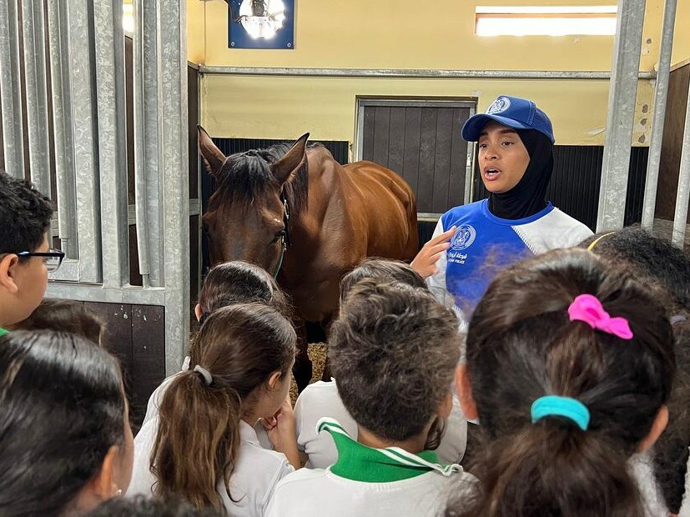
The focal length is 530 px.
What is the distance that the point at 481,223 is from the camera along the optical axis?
4.48 ft

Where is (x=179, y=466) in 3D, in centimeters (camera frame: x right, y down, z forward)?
(-25, 31, 80)

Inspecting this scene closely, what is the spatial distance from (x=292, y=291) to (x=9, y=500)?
184 centimetres

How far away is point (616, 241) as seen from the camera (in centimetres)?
88

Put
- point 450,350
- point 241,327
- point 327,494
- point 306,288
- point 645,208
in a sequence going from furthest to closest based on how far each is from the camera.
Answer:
1. point 306,288
2. point 645,208
3. point 241,327
4. point 450,350
5. point 327,494

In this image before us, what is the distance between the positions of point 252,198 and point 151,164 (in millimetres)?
357

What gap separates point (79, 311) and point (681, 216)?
1566 mm

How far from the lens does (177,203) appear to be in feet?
4.77

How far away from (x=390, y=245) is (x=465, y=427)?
199 cm

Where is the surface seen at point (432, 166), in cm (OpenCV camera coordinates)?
(68, -71, 407)

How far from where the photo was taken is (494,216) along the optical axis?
53.8 inches

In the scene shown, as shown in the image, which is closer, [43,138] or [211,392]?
[211,392]

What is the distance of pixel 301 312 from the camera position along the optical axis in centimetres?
238

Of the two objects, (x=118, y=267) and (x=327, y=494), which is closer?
(x=327, y=494)

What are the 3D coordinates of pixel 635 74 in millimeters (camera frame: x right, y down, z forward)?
(740, -469, 1331)

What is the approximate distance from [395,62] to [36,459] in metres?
3.91

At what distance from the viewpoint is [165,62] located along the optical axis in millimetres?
1414

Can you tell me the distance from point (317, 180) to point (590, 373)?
77.3 inches

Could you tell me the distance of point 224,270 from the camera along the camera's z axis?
1.26 metres

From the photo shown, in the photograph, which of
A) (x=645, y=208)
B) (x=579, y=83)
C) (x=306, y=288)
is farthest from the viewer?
(x=579, y=83)

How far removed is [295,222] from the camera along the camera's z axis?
6.89 ft

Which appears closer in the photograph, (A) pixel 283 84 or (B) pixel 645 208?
(B) pixel 645 208

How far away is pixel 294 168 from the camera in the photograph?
1.91 meters
